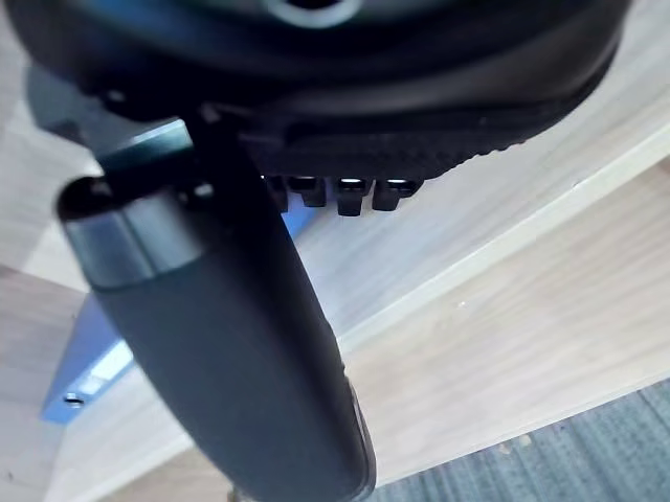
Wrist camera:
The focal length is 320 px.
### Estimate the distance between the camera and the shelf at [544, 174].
Roughly 13.9 centimetres from the viewpoint.

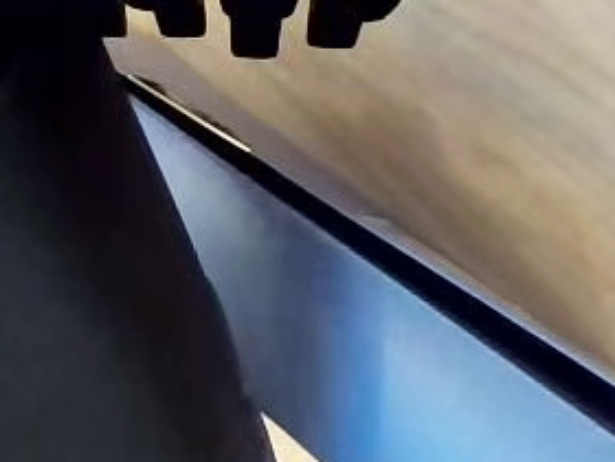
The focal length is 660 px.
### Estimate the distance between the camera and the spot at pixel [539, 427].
Roughly 10.4 centimetres from the viewpoint.

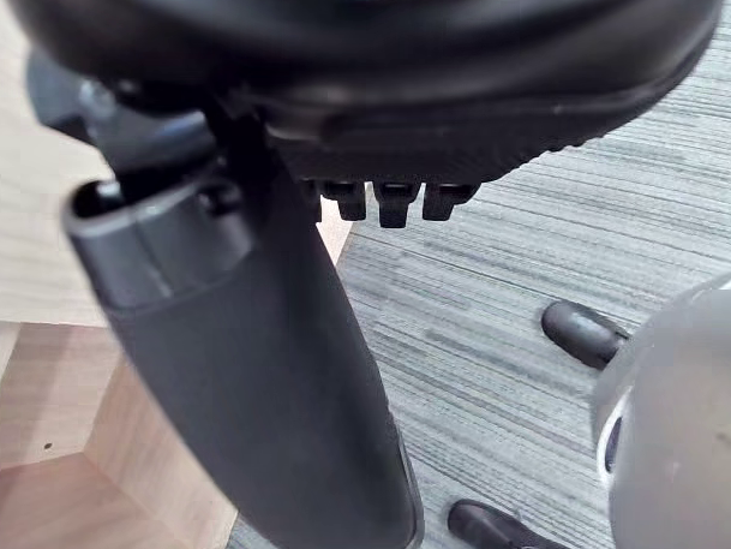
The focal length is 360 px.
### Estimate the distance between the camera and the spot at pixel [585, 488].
Roughly 50.6 centimetres from the viewpoint.

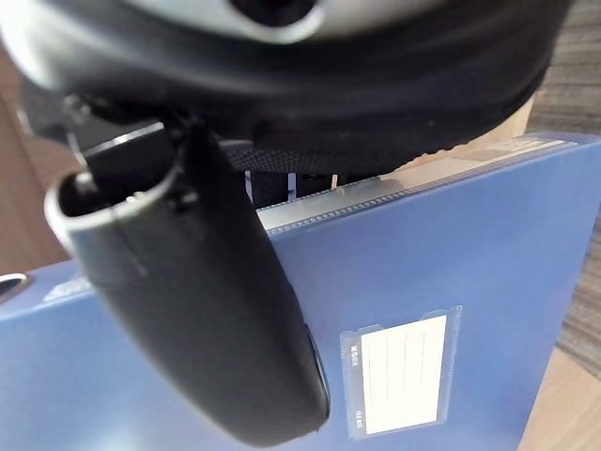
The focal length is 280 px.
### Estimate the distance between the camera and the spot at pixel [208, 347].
Roughly 6.5 centimetres from the viewpoint.

